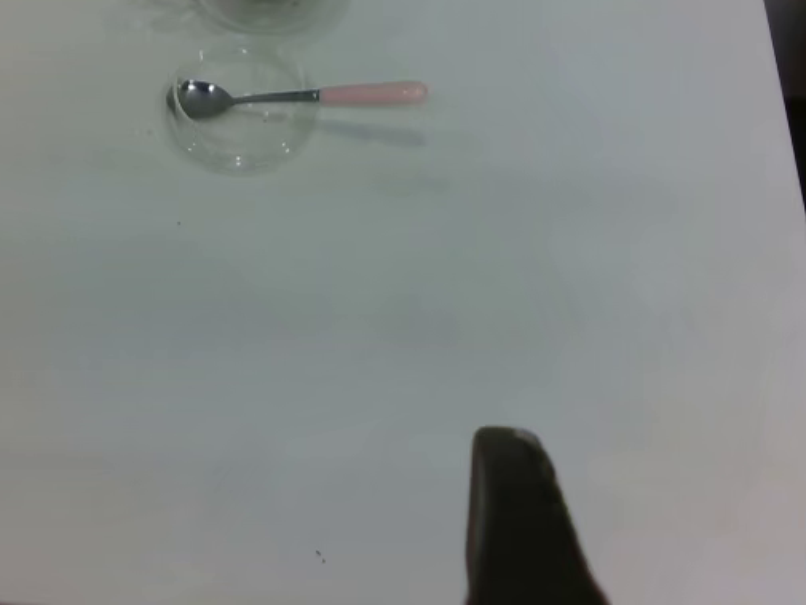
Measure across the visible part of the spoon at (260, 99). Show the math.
True span ≈ 14.9 cm
Opposite edges: (166, 99), (423, 99)
Span in pixels = 423 - 166 = 257 px
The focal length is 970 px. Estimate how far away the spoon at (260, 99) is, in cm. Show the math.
Depth = focal length · true span / span in pixels = 970 · 14.9 / 257 = 56.2 cm
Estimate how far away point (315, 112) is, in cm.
56.2
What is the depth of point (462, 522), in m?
0.451
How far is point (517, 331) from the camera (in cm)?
49.7
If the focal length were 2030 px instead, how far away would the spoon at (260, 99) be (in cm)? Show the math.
Depth = focal length · true span / span in pixels = 2030 · 14.9 / 257 = 117.7 cm
